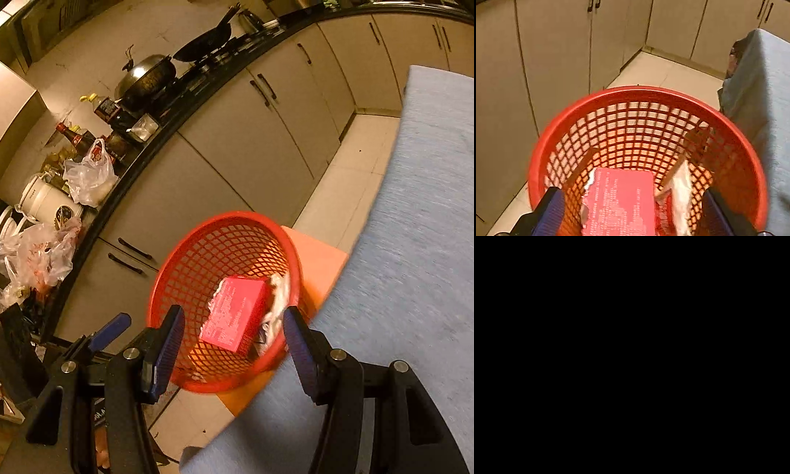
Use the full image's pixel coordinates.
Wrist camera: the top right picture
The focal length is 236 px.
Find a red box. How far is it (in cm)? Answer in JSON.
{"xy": [620, 214], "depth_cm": 23.7}
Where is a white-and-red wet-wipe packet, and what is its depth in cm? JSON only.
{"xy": [680, 218], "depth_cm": 24.3}
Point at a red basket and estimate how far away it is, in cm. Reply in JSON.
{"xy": [647, 102], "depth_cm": 26.4}
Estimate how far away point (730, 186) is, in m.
0.229
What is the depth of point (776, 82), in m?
0.333
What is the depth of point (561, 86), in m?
0.891
